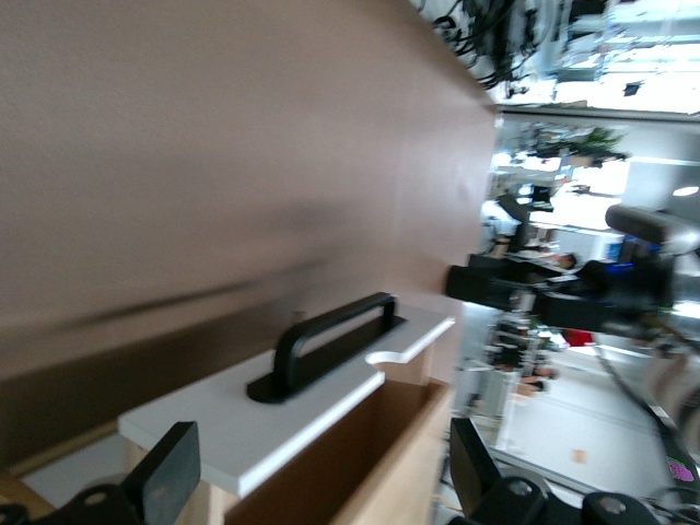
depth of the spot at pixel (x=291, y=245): 0.510 m
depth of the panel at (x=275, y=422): 0.224 m
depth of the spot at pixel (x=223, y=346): 0.437 m
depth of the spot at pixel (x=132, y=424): 0.208 m
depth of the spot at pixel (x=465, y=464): 0.126 m
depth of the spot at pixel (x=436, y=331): 0.406 m
